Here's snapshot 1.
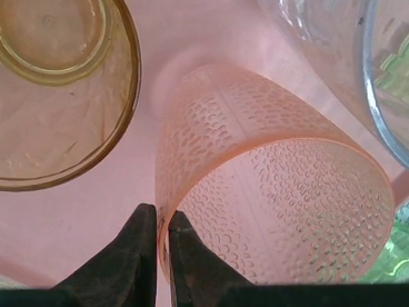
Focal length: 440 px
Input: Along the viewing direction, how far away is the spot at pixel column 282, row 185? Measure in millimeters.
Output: around 183 millimetres
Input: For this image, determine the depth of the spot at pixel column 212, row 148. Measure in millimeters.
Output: around 136 millimetres
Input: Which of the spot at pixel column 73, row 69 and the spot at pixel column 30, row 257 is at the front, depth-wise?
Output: the spot at pixel column 73, row 69
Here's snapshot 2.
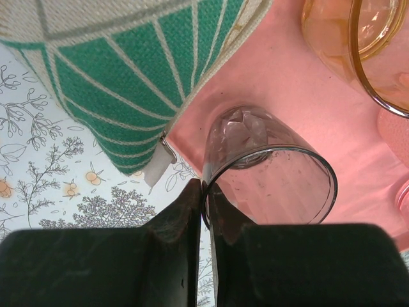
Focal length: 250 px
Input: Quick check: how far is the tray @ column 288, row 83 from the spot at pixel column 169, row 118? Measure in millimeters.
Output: around 111 millimetres
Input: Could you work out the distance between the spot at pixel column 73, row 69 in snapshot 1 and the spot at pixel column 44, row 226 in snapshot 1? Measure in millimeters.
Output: around 101 millimetres
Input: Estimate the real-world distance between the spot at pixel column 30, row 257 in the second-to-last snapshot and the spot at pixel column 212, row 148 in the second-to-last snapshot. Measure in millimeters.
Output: around 181 millimetres
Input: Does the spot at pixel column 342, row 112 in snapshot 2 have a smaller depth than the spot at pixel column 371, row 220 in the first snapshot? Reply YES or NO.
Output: NO
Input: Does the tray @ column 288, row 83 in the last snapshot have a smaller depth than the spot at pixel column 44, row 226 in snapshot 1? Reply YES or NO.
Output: YES
